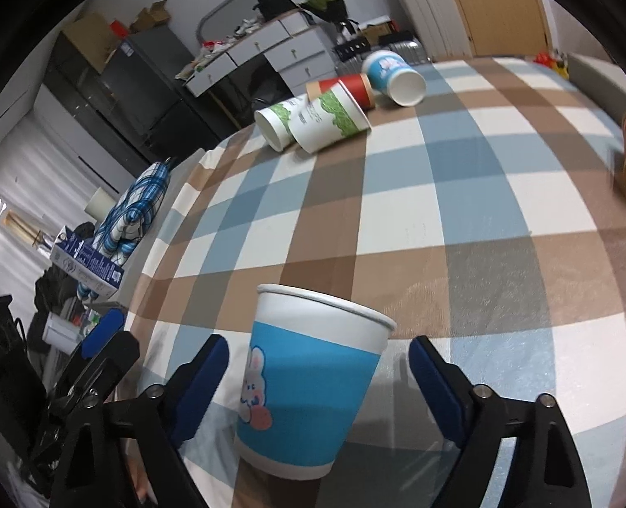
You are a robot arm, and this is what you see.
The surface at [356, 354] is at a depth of 93 millimetres.
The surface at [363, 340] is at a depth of 94 millimetres.
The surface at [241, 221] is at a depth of 290 millimetres.
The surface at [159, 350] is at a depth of 238 millimetres.
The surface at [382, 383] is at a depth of 124 millimetres.
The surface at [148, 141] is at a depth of 1826 millimetres.
